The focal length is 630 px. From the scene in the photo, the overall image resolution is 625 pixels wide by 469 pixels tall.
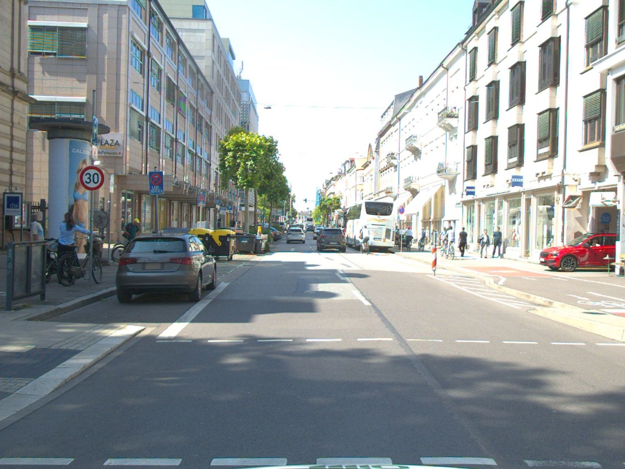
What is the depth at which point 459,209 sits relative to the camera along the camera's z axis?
47.5m

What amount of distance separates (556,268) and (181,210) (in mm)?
41905

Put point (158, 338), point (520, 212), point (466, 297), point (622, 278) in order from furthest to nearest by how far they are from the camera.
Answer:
point (520, 212) > point (622, 278) > point (466, 297) > point (158, 338)

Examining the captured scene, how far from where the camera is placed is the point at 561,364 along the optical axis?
7502 mm

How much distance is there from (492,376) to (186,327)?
5300mm

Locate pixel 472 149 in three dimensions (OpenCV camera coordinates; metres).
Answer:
(11.17, -5.65, 43.66)

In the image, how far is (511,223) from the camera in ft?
121

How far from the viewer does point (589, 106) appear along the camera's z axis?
88.3 ft

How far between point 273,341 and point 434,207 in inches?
1947

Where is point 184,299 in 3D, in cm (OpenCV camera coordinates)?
(-277, 135, 1376)

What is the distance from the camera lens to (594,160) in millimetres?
26137

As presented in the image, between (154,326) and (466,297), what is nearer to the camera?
(154,326)

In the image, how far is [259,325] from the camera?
407 inches

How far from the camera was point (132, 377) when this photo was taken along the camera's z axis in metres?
6.67

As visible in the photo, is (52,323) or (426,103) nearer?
(52,323)

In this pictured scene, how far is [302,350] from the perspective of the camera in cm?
819

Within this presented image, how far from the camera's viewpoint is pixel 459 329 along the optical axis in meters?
10.1

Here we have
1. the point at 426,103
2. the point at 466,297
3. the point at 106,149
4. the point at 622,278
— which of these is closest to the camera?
the point at 466,297

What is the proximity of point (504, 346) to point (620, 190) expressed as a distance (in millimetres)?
18763

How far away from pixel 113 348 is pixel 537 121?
95.0 feet

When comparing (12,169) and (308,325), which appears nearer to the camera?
(308,325)

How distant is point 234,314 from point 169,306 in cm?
201

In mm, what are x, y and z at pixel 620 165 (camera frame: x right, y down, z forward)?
(11761, -2522, 23803)
